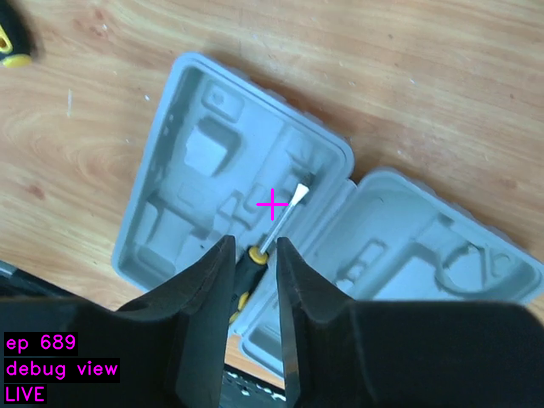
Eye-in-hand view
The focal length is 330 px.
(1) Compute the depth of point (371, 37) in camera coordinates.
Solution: roughly 17.9cm
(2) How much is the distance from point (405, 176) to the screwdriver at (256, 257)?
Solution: roughly 11.4cm
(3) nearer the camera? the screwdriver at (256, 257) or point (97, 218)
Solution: the screwdriver at (256, 257)
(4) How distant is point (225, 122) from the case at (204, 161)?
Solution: roughly 2.9cm
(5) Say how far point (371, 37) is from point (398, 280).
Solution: roughly 15.3cm
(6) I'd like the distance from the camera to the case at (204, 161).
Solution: roughly 21.9cm
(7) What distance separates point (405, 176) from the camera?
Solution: roughly 19.0cm
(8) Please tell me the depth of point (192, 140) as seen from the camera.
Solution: roughly 21.4cm
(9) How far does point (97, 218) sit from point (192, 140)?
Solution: roughly 14.5cm
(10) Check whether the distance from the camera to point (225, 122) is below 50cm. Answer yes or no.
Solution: yes
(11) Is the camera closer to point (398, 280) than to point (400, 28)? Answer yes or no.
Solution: no
